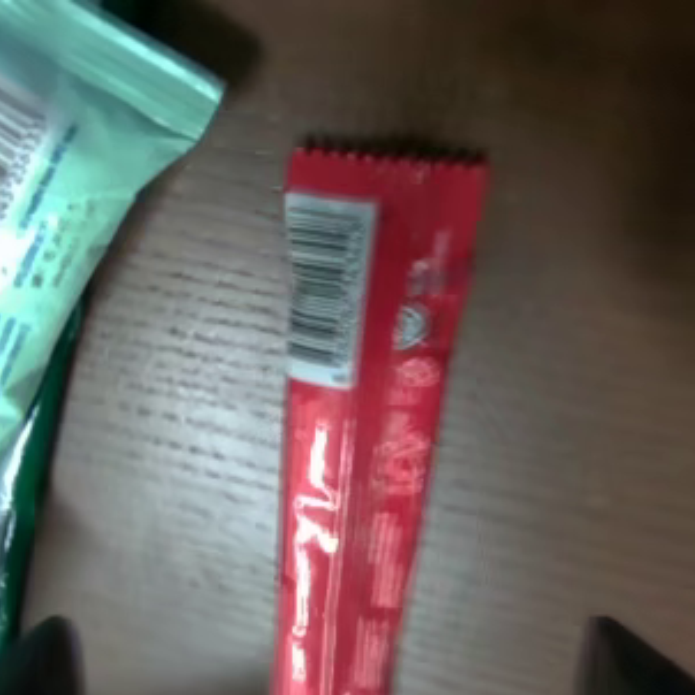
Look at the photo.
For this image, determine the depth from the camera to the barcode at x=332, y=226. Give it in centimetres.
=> about 13 centimetres
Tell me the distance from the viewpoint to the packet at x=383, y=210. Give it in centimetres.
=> about 13 centimetres
